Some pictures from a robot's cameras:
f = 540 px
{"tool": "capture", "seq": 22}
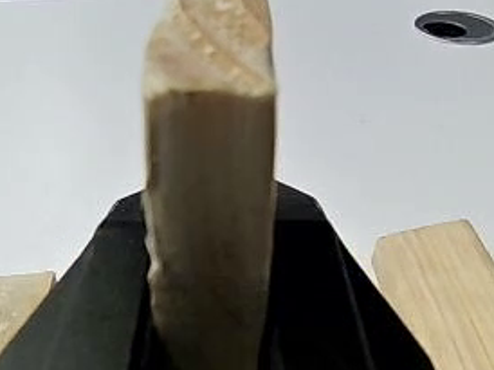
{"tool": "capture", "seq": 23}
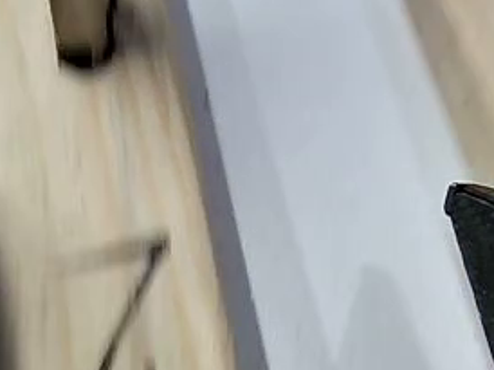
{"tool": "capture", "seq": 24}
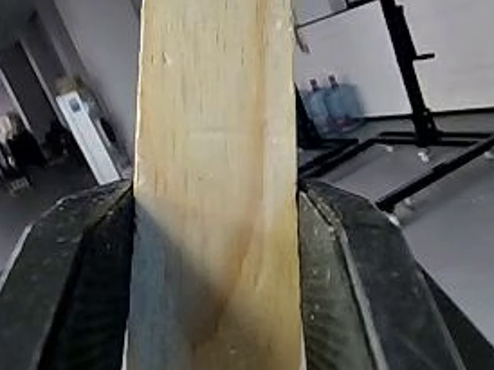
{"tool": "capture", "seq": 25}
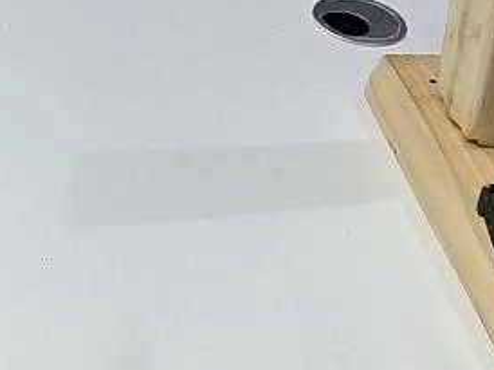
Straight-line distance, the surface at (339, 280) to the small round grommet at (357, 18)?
Straight line: 0.198 m.
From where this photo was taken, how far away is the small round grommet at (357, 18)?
Around 0.342 m.
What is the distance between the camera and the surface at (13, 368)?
Roughly 0.171 m from the viewpoint.
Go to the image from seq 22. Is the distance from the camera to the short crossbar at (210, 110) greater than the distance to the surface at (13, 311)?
no
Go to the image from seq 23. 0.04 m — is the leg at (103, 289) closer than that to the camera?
no
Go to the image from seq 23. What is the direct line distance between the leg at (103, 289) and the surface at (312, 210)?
About 0.047 m apart.
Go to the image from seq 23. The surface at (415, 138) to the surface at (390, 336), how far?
The distance is about 0.045 m.
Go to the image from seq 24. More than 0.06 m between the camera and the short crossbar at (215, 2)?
yes
